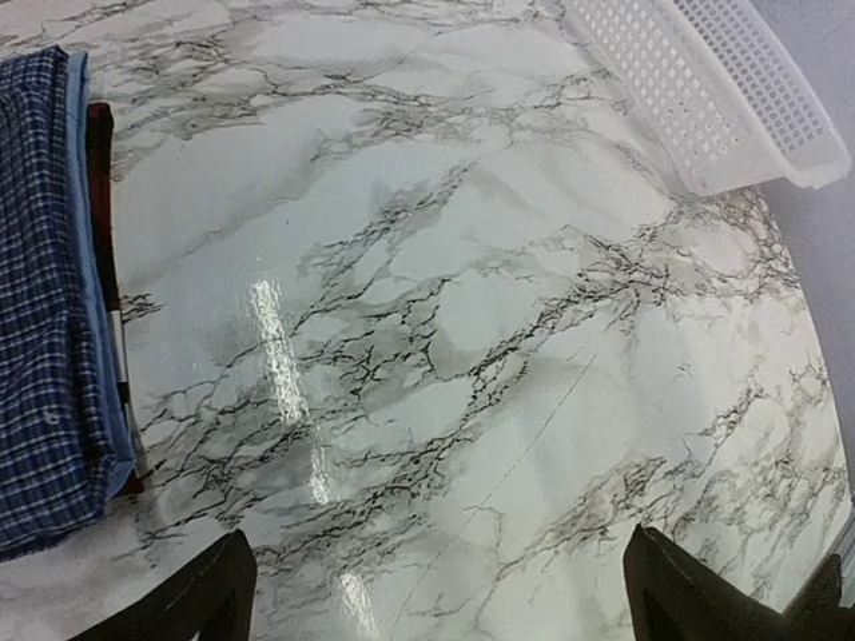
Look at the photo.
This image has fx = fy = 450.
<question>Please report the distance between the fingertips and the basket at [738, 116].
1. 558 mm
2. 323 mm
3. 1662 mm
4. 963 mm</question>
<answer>2.</answer>
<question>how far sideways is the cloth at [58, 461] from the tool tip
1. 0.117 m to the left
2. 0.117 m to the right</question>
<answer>1.</answer>
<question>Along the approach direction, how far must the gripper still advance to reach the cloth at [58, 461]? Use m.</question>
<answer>0.012 m</answer>
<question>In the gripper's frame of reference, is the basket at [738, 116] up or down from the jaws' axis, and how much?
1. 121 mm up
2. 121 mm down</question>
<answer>1.</answer>
